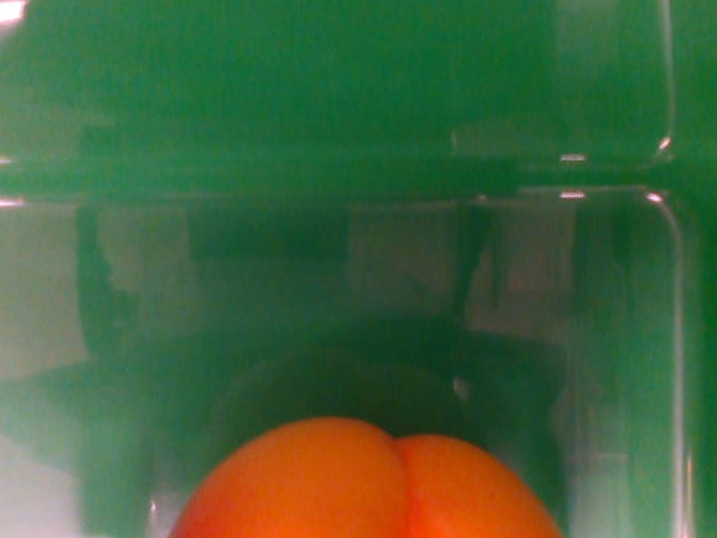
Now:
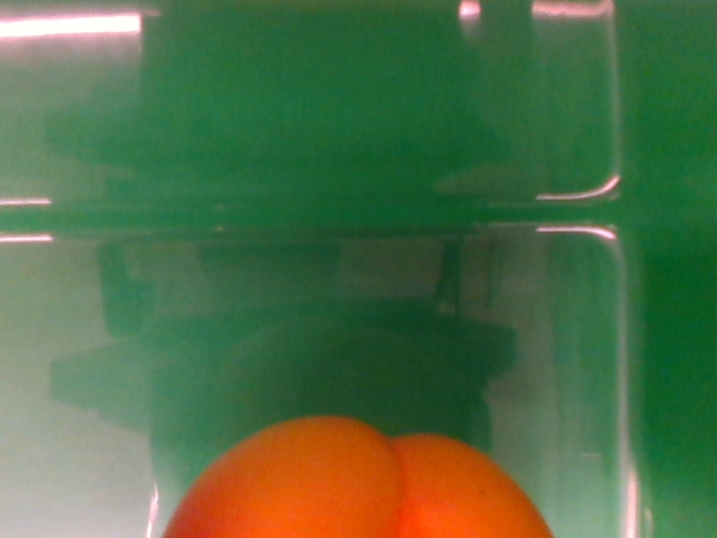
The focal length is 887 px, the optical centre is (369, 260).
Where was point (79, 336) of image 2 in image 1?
[45, 319]
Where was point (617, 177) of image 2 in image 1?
[671, 135]
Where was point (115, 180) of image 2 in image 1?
[86, 136]
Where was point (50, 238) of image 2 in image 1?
[10, 204]
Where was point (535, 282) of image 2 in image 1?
[576, 257]
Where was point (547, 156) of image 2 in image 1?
[590, 110]
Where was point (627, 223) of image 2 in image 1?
[683, 189]
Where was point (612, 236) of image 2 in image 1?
[666, 204]
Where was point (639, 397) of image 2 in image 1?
[696, 392]
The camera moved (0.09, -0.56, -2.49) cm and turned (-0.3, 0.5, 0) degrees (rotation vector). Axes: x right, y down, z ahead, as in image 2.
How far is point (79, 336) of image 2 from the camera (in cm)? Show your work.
Match in image 1: (45, 319)
Lens distortion: small
Without the rotation = (45, 319) rotated by (0.3, -0.5, 0) degrees = (36, 315)
Shift in x = 36 - 79 = -43 px
Pixels from centre = 36 - 369 = -333 px
Depth = (focal length × move right - pixels from centre × move ahead) / shift = (887 × 0.09 - (-333) × (-2.49)) / (-43) = (79.83 - 829.17) / (-43) = -749.34 / (-43) = 17.4 cm
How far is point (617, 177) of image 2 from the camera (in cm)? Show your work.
Match in image 1: (671, 135)
Lens distortion: small
Without the rotation = (671, 135) rotated by (0.3, -0.5, 0) degrees = (663, 131)
Shift in x = 663 - 617 = 46 px
Pixels from centre = 663 - 369 = 294 px
Depth = (focal length × move right - pixels from centre × move ahead) / shift = (887 × 0.09 - 294 × (-2.49)) / 46 = (79.83 - (-732.06)) / 46 = 811.89 / 46 = 17.6 cm
